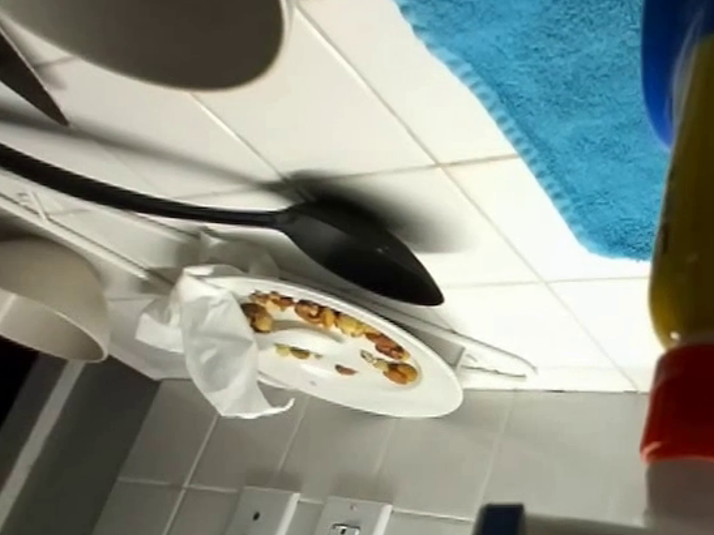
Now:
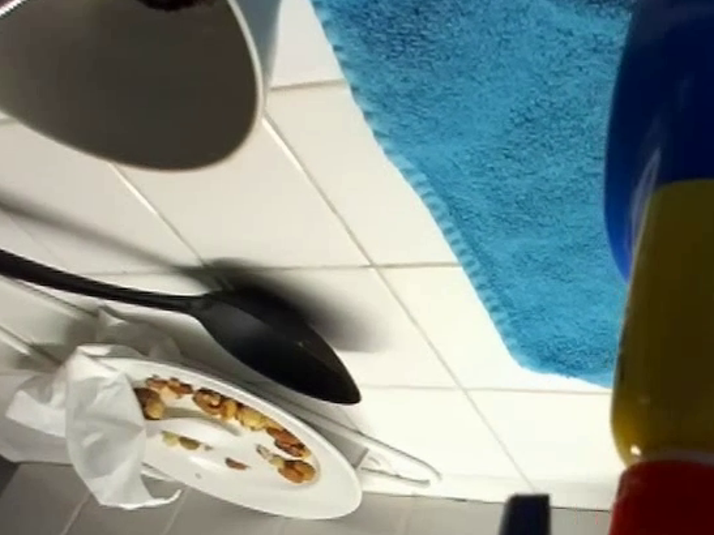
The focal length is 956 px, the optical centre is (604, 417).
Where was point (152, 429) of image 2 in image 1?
[263, 342]
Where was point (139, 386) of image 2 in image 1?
[245, 302]
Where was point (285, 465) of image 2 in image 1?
[389, 368]
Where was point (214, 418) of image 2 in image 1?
[318, 327]
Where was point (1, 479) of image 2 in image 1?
[148, 396]
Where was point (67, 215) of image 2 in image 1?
[153, 142]
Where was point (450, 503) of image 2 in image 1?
[549, 394]
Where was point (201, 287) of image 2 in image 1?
[284, 201]
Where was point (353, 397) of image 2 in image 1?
[437, 298]
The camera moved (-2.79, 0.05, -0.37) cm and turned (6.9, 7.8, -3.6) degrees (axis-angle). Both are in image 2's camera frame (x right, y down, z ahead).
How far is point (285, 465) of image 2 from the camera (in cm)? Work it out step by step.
In image 1: (389, 368)
Lens distortion: small
Without the rotation = (389, 368) rotated by (-6.9, -7.8, 3.6) degrees = (247, 466)
Parallax in x = 247 - 285 = -38 px
Pixels from centre = 247 - 604 = -357 px
Depth = (focal length * move right - pixels from centre * move ahead) / parallax = (956 * (-2.79) - (-357) * (-0.37)) / (-38) = (-2667.24 - 132.09) / (-38) = -2799.33 / (-38) = 73.7 cm
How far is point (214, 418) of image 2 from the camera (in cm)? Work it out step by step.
In image 1: (318, 327)
Lens distortion: small
Without the rotation = (318, 327) rotated by (-6.9, -7.8, 3.6) degrees = (174, 418)
Parallax in x = 174 - 214 = -40 px
Pixels from centre = 174 - 604 = -430 px
Depth = (focal length * move right - pixels from centre * move ahead) / parallax = (956 * (-2.79) - (-430) * (-0.37)) / (-40) = (-2667.24 - 159.1) / (-40) = -2826.34 / (-40) = 70.7 cm
